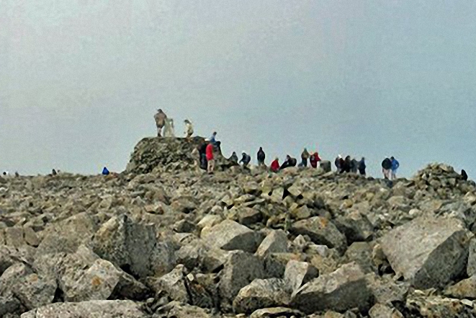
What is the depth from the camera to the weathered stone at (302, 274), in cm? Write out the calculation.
Opposite edges: (286, 284), (313, 265)
Real size across the line of sight ≈ 22.8 cm
Size in pixels = sqrt((313 - 286)^2 + (284 - 265)^2) = 33 px
Focal length ≈ 990 px
Distance = focal length * real size / size in pixels = 990 * 22.8 / 33 = 684.0 cm
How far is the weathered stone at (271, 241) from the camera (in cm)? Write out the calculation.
Opposite edges: (256, 250), (289, 250)
Real size across the line of sight ≈ 26.9 cm
Size in pixels = 289 - 256 = 33 px
Distance = focal length * real size / size in pixels = 990 * 26.9 / 33 = 807.0 cm
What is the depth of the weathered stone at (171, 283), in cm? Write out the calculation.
Opposite edges: (180, 264), (180, 302)
Real size across the line of sight ≈ 25.9 cm
Size in pixels = 302 - 264 = 38 px
Distance = focal length * real size / size in pixels = 990 * 25.9 / 38 = 674.8 cm
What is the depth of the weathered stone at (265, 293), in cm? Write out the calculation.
Opposite edges: (232, 301), (289, 290)
Real size across the line of sight ≈ 39.0 cm
Size in pixels = sqrt((289 - 232)^2 + (301 - 290)^2) = 58 px
Distance = focal length * real size / size in pixels = 990 * 39.0 / 58 = 665.7 cm
